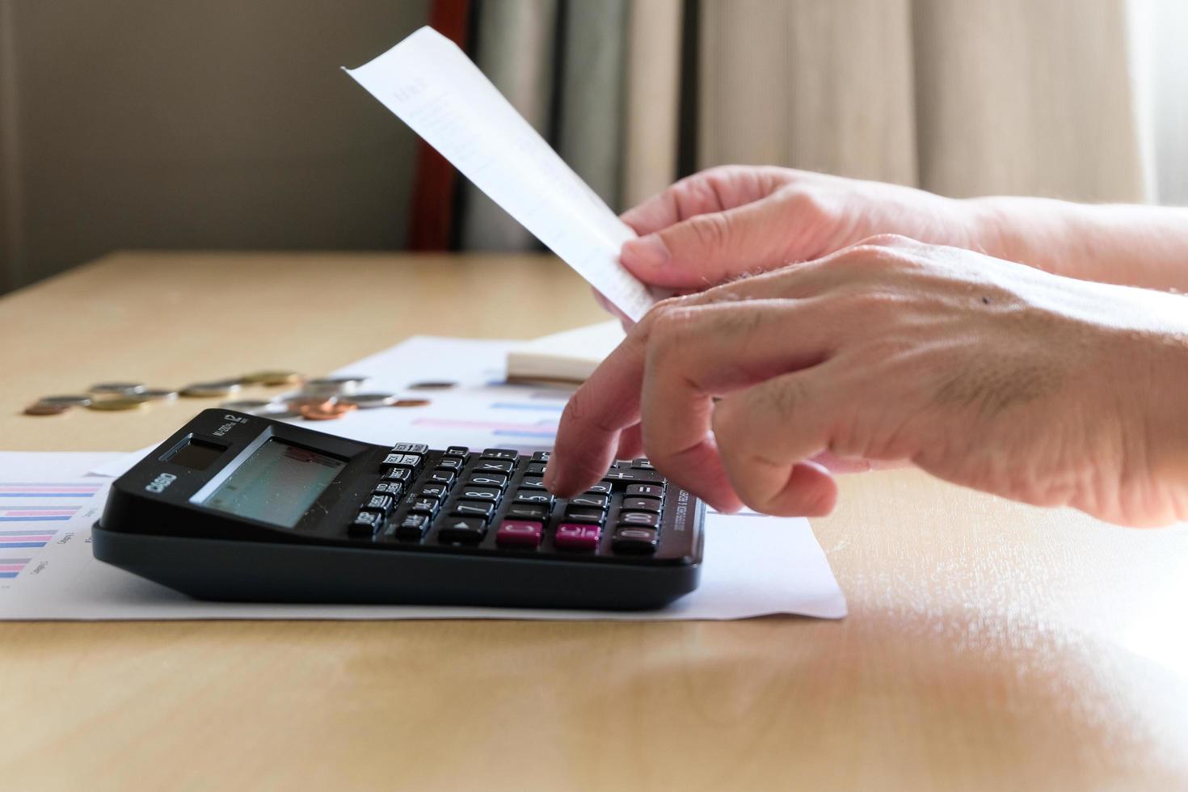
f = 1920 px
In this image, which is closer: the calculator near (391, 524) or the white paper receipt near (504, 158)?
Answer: calculator
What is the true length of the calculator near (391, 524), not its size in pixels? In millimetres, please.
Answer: 137
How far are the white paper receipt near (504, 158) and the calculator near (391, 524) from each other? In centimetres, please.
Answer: 16.2
